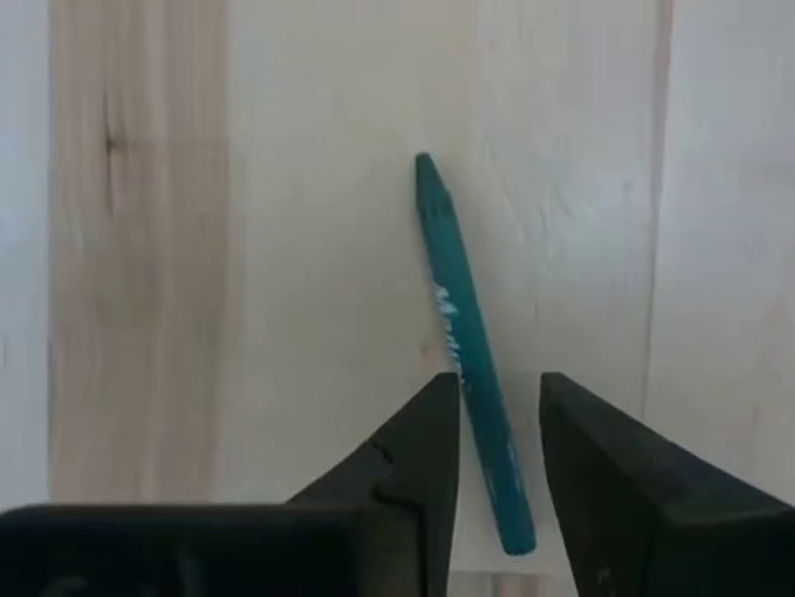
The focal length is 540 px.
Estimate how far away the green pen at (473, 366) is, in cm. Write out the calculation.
Physical span ≈ 8.8 cm
Edge pixels: (420, 155), (521, 554)
Span in pixels = √((521 - 420)² + (554 - 155)²) = 412 px
Distance = focal length × physical span / span in pixels = 540 × 8.8 / 412 = 11.5 cm
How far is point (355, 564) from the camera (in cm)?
3.7
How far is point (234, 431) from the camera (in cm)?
11.6
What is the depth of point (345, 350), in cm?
11.6
